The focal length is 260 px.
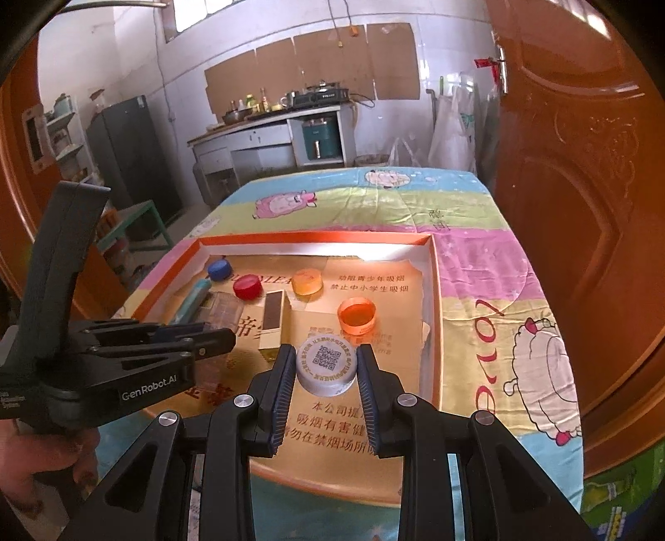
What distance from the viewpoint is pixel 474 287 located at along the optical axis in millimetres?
222

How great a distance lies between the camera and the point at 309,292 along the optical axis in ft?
0.790

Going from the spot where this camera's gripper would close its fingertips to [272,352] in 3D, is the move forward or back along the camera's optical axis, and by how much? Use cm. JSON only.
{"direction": "forward", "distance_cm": 5.6}

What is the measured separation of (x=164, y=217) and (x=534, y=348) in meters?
2.933

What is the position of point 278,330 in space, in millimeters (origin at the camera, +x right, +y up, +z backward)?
(-38, -35, -191)

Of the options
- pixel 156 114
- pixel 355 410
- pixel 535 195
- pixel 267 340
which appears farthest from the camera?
pixel 156 114

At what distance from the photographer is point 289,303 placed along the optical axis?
22.9cm

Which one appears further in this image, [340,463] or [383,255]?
[383,255]

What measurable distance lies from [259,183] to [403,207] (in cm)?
36.9

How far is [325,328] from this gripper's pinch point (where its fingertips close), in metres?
0.077

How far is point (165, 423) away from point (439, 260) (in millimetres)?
272

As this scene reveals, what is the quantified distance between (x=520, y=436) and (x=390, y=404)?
134mm

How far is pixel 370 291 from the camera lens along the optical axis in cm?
23.3

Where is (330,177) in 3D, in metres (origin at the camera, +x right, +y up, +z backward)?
(0.005, 0.222, -0.499)

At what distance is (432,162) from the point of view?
1.244m

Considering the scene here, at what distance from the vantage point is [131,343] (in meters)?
0.143

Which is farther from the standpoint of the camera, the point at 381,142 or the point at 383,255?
the point at 381,142

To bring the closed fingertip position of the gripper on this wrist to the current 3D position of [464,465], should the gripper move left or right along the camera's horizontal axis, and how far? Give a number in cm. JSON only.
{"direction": "right", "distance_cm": 3.9}

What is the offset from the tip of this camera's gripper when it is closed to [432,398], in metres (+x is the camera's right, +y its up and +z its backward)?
(0.063, -0.033, -0.008)

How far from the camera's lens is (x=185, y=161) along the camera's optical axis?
86.87 inches

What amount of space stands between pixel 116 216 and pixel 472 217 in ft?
5.709

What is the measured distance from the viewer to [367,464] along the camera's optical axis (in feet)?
0.423

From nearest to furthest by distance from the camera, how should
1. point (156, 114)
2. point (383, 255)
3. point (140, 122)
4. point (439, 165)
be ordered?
point (383, 255) < point (439, 165) < point (140, 122) < point (156, 114)

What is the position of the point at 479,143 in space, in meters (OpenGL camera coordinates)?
(0.858, 0.800, -1.105)

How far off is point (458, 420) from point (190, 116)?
9.328 ft

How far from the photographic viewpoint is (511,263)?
0.777 ft

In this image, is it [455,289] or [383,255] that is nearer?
[455,289]
